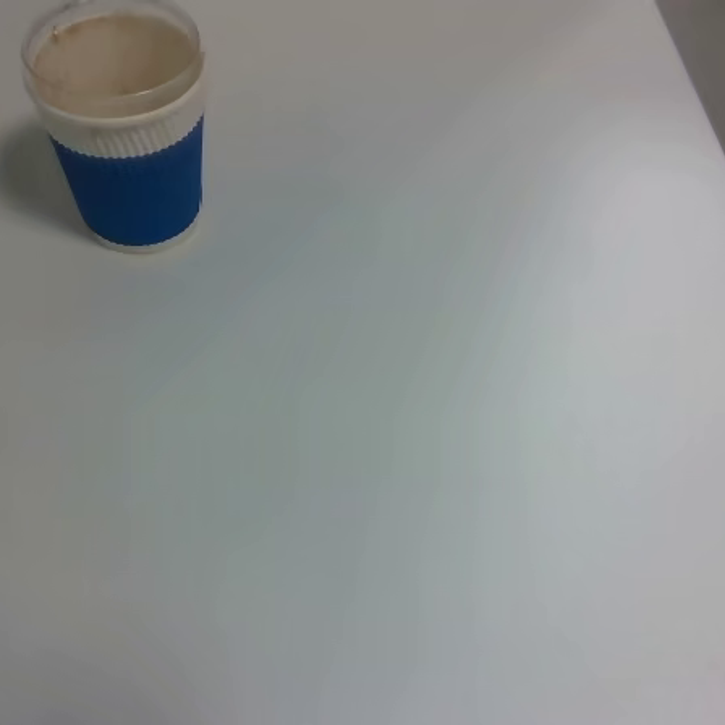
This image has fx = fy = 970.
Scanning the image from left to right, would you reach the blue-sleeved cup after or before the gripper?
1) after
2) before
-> 2)
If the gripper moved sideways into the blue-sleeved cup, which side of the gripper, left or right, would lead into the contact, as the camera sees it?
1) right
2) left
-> 2)
